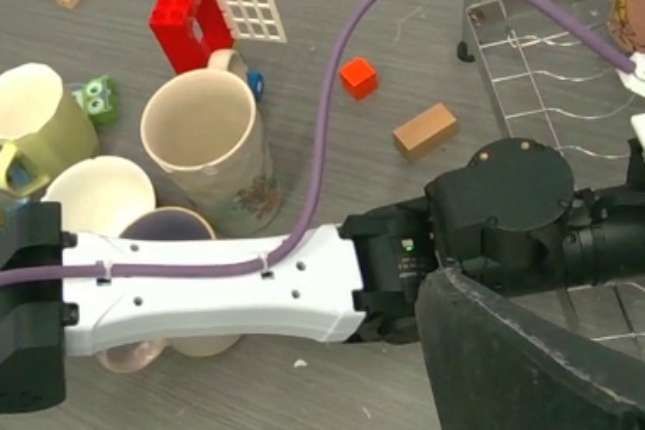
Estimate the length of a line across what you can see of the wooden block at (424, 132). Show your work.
Real size ≈ 5.6 cm
Endpoints: (398, 150), (452, 115)
Size in pixels = √((452 − 398)² + (150 − 115)²) = 64 px
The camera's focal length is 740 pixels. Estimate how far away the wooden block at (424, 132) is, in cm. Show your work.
Distance = focal length × real size / size in pixels = 740 × 5.6 / 64 = 64.8 cm
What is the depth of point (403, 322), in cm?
44.6
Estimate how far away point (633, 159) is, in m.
0.438
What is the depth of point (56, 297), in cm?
40.7
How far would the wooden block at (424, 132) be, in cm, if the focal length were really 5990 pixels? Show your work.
Distance = focal length × real size / size in pixels = 5990 × 5.6 / 64 = 524.1 cm
